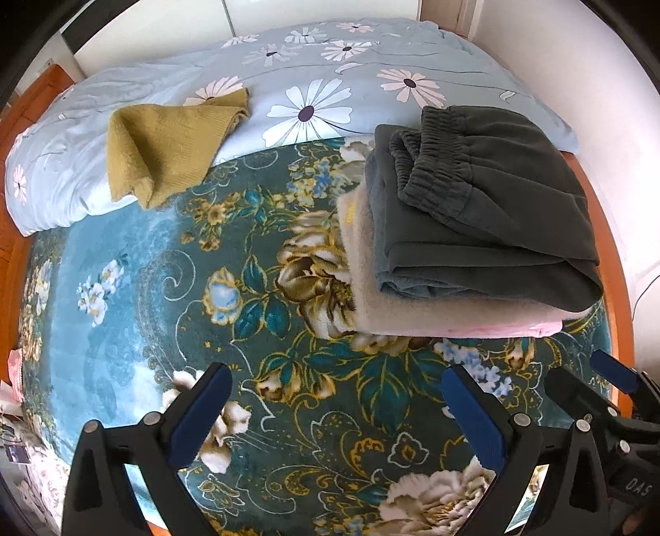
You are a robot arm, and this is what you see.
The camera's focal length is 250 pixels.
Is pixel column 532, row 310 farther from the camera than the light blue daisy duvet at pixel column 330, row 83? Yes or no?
no
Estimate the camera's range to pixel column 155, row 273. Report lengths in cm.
37.7 cm
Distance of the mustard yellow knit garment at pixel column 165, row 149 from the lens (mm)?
348 mm
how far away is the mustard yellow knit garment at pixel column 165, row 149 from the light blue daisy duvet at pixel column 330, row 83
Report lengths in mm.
342 mm
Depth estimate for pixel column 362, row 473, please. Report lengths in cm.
26.4 cm
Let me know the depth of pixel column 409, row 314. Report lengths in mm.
241 mm
